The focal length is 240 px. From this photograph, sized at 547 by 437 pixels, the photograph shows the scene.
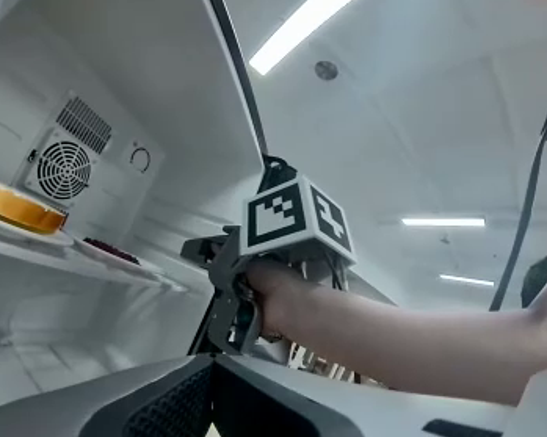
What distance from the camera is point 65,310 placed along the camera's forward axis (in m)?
0.275

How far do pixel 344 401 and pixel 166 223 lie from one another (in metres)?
0.387

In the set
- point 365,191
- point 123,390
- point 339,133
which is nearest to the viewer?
point 123,390

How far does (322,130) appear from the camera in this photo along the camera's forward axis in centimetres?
337.2

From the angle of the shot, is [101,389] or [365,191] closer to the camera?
[101,389]

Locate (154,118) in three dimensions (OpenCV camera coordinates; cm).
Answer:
(-17.5, -16.1, 32.4)

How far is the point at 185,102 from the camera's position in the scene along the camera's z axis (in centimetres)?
27.9

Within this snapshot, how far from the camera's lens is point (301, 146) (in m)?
3.587

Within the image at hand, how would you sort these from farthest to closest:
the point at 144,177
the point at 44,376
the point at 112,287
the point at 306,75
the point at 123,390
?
the point at 306,75 → the point at 144,177 → the point at 112,287 → the point at 44,376 → the point at 123,390

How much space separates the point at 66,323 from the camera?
0.277 metres

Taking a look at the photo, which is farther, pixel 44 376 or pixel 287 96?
pixel 287 96

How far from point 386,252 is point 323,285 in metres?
5.751

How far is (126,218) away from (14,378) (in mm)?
311

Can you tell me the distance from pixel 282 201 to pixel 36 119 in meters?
0.307

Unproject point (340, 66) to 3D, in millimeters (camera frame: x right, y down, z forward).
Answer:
(852, -1764, 2637)

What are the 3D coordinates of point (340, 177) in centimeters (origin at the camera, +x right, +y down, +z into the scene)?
(110.8, -66.5, 397.9)

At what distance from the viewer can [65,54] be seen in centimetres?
19.4

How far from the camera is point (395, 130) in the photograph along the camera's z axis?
3156 mm

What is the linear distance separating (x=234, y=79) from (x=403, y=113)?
11.161 feet

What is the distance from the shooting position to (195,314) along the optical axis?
32.9 cm

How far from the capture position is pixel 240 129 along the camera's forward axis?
0.315m

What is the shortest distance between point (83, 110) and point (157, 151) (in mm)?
167

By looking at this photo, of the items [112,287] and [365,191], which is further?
[365,191]
